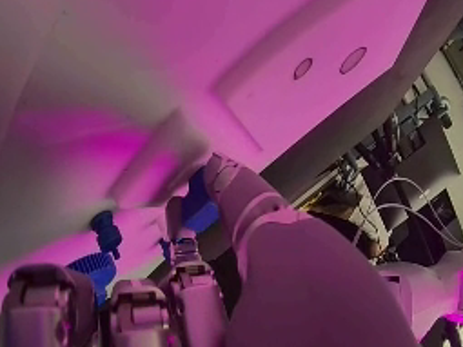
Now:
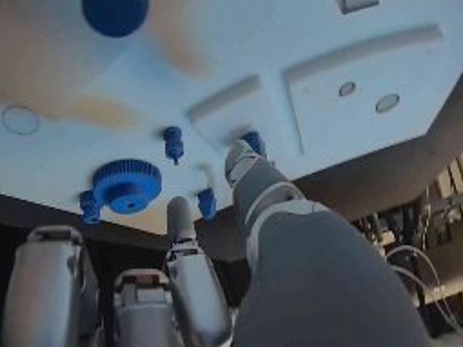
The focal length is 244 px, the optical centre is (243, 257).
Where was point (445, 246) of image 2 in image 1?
[420, 150]
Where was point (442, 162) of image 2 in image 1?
[408, 82]
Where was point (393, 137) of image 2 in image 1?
[359, 86]
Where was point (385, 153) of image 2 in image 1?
[351, 101]
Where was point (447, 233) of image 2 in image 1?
[419, 137]
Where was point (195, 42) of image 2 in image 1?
[74, 123]
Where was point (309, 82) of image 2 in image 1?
[252, 84]
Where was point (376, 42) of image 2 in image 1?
out of view
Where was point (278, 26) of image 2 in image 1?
[187, 33]
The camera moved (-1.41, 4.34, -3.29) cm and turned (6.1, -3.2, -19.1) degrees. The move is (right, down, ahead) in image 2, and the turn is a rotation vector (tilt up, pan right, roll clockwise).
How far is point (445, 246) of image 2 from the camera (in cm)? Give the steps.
In image 1: (420, 150)
Lens distortion: too large to triangulate
Depth by eye ≈ 106.9 cm
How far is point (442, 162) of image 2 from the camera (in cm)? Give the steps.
In image 1: (408, 82)
Lens distortion: too large to triangulate
Depth by eye ≈ 35.0 cm
